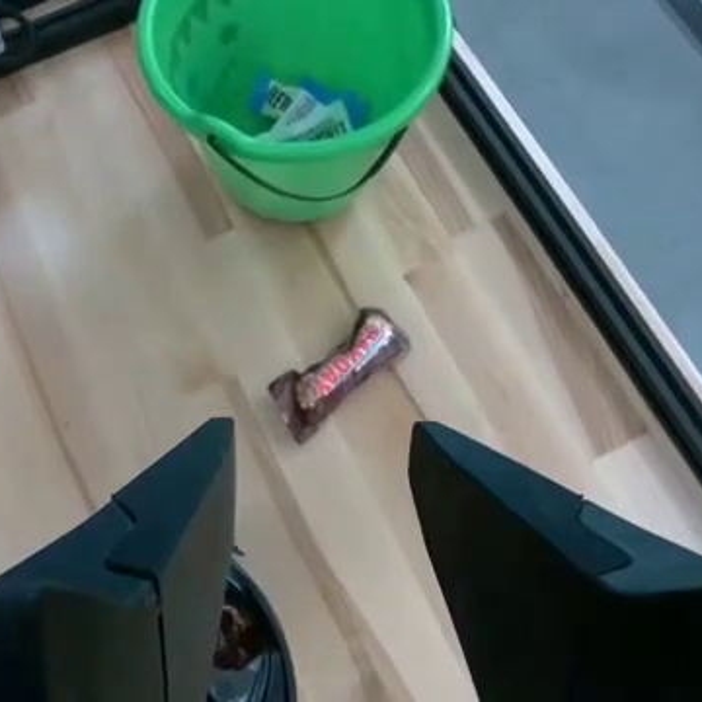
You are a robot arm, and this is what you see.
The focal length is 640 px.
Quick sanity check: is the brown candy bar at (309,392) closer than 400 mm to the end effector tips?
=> yes
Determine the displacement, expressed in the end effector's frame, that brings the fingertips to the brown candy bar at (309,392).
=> right by 5 mm / down by 109 mm / forward by 262 mm
